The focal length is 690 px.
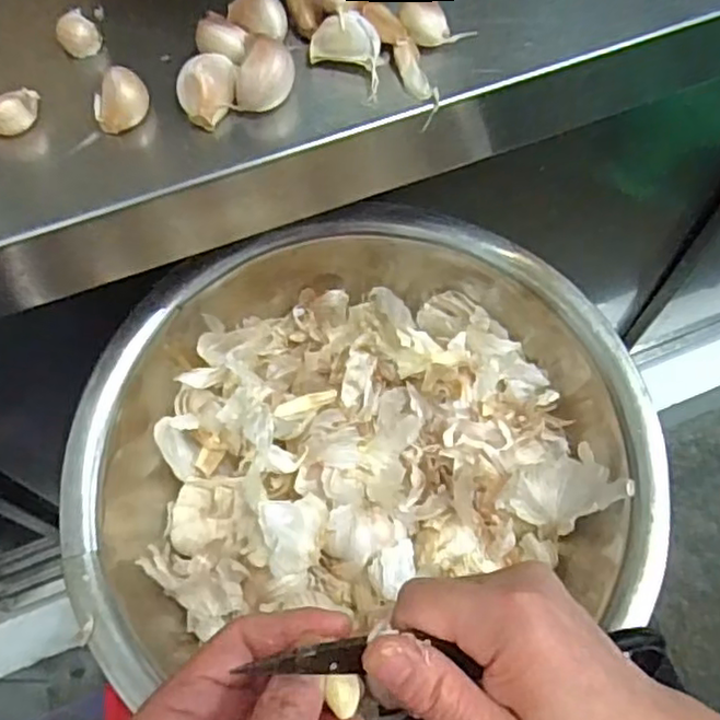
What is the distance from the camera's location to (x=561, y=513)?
16.11 inches

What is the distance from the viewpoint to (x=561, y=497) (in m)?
0.410

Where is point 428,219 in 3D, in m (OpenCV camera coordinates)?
(0.042, -0.087, 0.429)

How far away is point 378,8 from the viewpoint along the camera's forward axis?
1.043 ft

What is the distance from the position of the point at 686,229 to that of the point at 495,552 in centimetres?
44.7

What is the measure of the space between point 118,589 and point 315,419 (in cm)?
14.6

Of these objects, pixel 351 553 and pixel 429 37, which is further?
pixel 351 553

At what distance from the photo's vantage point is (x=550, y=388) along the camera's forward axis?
43.0 centimetres

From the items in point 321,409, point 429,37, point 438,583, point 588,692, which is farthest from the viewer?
point 321,409

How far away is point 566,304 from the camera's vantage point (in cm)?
40.6

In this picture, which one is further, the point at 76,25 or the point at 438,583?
the point at 76,25

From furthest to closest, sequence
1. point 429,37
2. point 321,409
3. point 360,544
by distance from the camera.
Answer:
point 321,409 → point 360,544 → point 429,37

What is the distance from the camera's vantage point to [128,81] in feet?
0.982

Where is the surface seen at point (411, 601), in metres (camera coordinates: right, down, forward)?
(0.019, 0.089, 0.254)

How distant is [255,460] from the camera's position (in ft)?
1.352

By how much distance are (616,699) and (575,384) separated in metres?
0.225

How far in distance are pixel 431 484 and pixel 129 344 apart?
0.658ft

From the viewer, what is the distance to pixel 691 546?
0.976 metres

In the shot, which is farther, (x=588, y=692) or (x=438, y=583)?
(x=438, y=583)

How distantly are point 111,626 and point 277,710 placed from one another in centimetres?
17.1

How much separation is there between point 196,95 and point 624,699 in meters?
0.288

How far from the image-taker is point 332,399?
444 millimetres

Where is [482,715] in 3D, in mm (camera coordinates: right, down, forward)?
(41, 119, 232)
